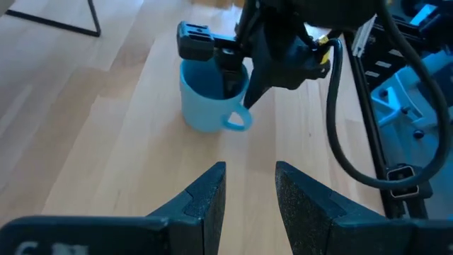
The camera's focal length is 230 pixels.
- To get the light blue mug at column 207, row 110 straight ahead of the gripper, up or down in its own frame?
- For pointing at the light blue mug at column 207, row 110, the required vertical shift in the end effector's frame is down.
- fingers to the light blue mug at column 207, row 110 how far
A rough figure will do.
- Distance from the claw tips to the light blue mug at column 207, row 110 is estimated at 0.19 m.
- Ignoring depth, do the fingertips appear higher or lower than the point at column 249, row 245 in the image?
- In the image, the fingertips appear higher than the point at column 249, row 245.
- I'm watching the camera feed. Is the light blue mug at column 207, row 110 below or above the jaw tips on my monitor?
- The light blue mug at column 207, row 110 appears above the jaw tips in the image.
